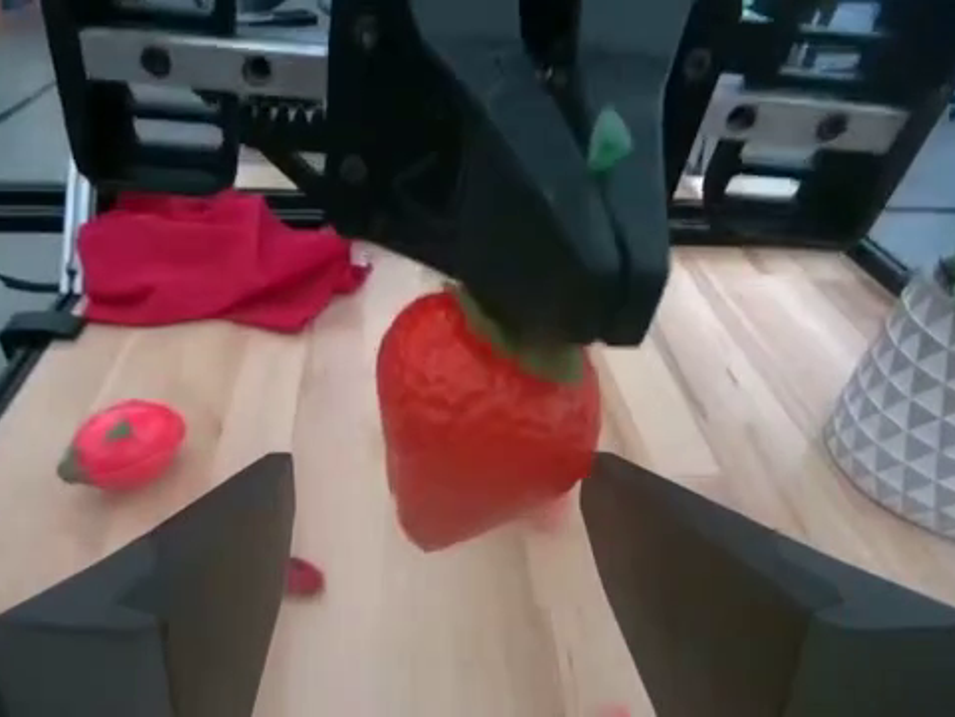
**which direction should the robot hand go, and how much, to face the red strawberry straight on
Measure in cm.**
right by 0.4cm, up by 1.5cm

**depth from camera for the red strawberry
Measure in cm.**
9.5cm

